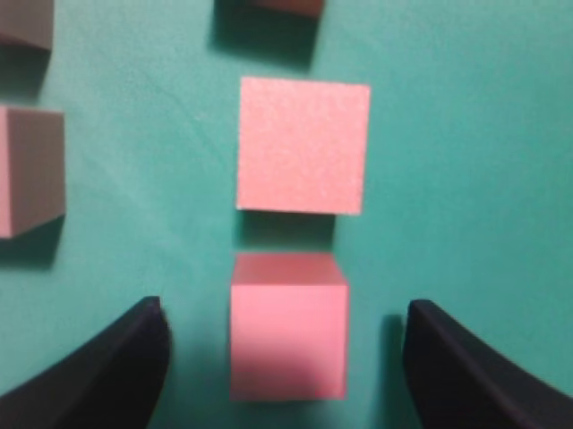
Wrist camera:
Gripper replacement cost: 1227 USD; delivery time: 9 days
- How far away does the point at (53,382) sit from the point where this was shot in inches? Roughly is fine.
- About 3 in.
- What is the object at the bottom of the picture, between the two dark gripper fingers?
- A pink cube
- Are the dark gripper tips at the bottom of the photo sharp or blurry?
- Blurry
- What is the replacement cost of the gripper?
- 1227 USD
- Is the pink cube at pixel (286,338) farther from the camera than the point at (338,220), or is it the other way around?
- The point at (338,220) sits farther back.
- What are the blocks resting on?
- The blocks are resting on a green surface.
